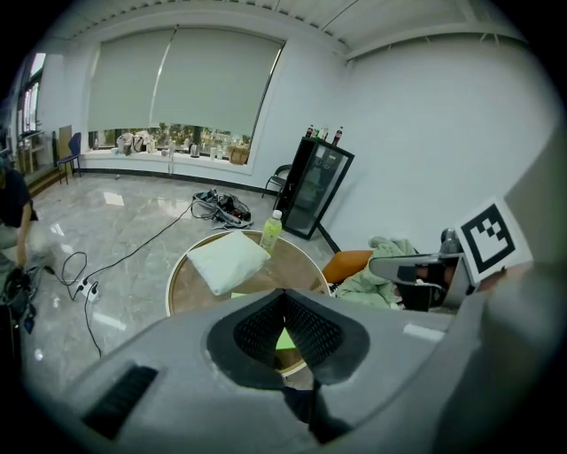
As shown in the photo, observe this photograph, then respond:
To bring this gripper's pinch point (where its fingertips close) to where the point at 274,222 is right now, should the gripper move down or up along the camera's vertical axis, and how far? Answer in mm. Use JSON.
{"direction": "up", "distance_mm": 60}

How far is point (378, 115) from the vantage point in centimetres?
104.1

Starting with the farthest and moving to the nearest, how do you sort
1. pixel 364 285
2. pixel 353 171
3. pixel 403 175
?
1. pixel 353 171
2. pixel 403 175
3. pixel 364 285

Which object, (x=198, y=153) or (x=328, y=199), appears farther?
(x=198, y=153)

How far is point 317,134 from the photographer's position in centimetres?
120.8

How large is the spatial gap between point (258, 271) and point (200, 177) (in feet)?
6.859

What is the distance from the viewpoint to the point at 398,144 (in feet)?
2.914

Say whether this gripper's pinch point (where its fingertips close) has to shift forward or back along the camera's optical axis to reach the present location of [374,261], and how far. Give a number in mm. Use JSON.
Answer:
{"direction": "forward", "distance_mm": 58}

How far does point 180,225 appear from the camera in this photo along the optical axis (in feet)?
3.641

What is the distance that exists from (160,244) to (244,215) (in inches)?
32.92

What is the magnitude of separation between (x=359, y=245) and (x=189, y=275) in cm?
138.2

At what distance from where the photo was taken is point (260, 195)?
2.210 m

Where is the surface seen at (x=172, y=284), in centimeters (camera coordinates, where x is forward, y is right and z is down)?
(33.5, -35.4, 19.3)

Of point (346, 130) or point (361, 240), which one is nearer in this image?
point (361, 240)

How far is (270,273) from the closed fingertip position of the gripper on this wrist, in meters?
0.439

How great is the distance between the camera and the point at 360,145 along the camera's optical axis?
1.314m

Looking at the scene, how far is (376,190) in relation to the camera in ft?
3.650

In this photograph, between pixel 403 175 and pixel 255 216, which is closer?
pixel 403 175

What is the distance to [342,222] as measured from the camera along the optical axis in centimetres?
149.5

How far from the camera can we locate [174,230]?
3.401ft

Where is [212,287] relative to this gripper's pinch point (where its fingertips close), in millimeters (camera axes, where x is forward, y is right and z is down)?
(229, -213, 131)

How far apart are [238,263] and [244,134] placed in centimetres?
215.9

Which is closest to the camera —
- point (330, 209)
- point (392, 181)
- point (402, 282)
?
point (402, 282)

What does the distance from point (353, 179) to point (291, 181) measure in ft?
2.409

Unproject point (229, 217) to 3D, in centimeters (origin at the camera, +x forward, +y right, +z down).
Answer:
(131.3, -54.4, -6.4)

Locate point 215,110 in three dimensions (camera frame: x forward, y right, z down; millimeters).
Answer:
(1515, -1006, -1696)

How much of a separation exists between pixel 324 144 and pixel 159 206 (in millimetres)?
1871
